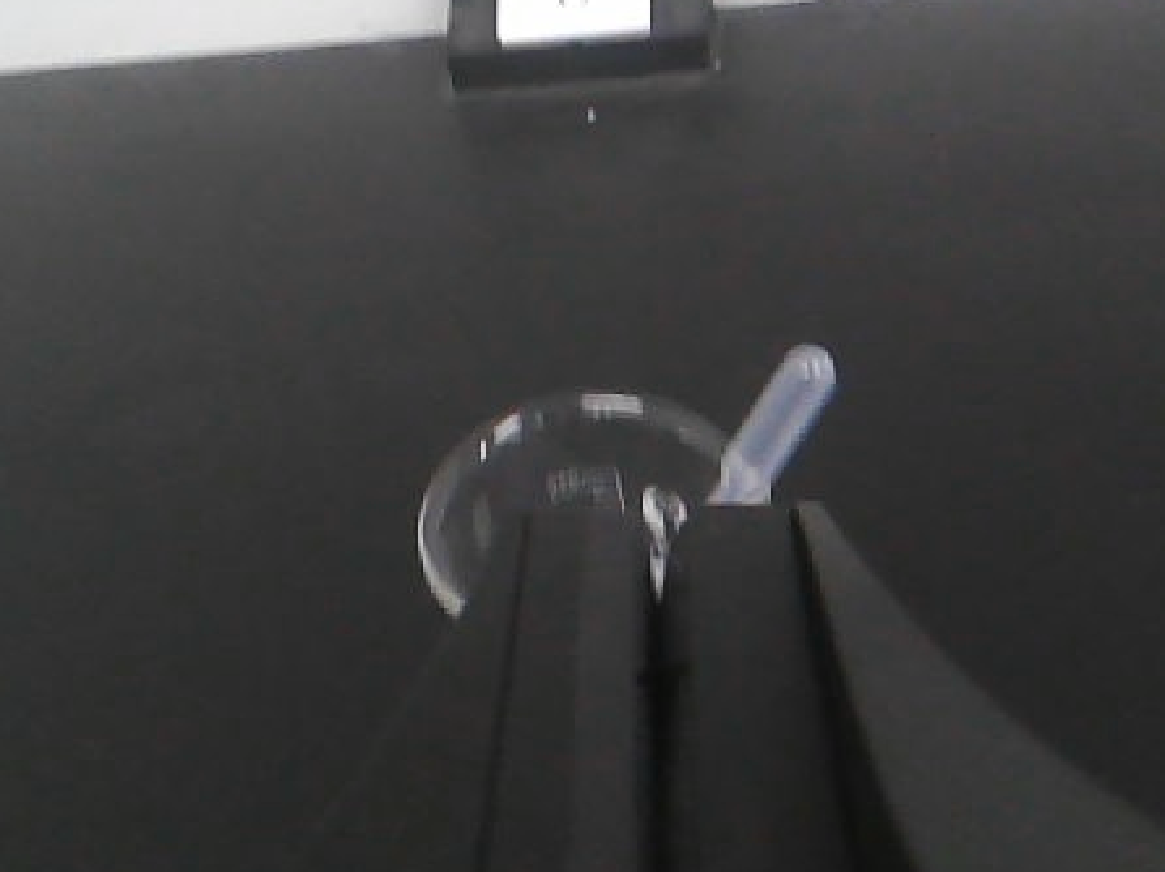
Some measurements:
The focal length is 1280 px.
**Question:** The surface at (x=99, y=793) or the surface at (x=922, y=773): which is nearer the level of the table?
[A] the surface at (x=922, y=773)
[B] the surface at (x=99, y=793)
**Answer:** [B] the surface at (x=99, y=793)

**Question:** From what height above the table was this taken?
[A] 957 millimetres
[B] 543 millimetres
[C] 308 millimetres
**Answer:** [C] 308 millimetres

